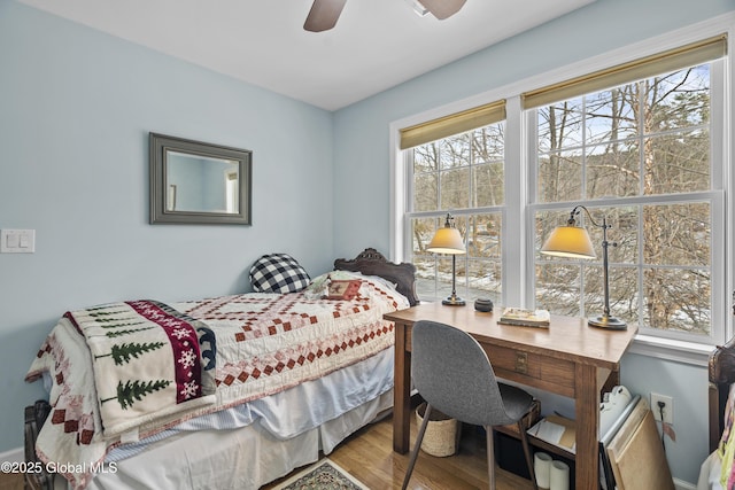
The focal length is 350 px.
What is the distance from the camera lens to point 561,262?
214 centimetres

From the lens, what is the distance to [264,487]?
1758 mm

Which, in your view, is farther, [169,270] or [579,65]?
[169,270]

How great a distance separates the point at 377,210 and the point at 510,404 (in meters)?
2.01

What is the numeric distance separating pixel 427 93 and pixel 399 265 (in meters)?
1.41

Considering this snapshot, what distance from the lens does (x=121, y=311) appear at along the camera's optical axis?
6.47 feet

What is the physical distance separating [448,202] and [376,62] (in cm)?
120

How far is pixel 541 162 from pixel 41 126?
3.06 metres

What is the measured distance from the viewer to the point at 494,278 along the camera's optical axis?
8.09 ft

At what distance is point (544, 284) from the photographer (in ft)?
7.27

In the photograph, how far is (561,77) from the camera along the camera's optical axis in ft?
6.79

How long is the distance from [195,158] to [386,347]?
202 cm

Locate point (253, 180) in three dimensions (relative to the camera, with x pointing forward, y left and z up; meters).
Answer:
(3.01, 0.99, 0.56)

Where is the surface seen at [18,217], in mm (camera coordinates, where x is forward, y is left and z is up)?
(1979, 1989, 157)

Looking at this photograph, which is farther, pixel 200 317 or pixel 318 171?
pixel 318 171

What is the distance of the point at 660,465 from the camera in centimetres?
163

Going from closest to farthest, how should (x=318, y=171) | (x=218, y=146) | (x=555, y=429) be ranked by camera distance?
(x=555, y=429) < (x=218, y=146) < (x=318, y=171)

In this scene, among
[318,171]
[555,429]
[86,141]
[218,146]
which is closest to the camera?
[555,429]

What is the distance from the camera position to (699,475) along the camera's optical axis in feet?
5.04

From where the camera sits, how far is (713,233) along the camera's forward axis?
5.47ft

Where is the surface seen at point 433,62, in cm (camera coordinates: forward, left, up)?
(262, -50, 138)

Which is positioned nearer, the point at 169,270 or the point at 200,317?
the point at 200,317

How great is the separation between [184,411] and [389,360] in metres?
1.39
